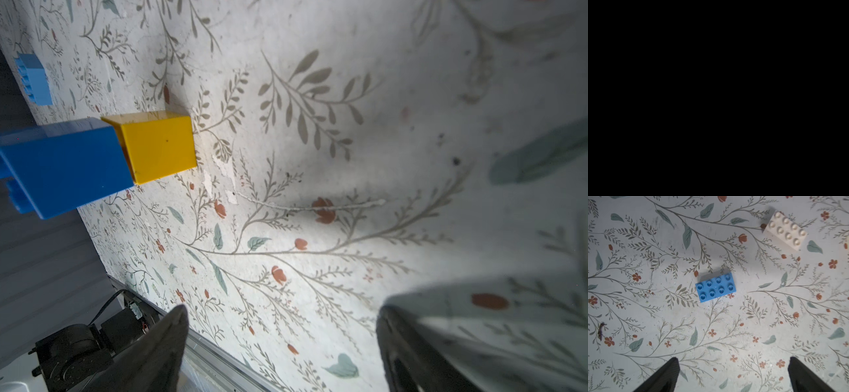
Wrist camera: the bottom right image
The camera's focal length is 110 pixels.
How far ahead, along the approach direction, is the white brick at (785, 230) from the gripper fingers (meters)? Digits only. 0.151
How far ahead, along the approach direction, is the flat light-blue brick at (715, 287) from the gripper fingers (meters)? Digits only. 0.117
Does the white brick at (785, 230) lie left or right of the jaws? right
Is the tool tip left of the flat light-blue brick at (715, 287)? no
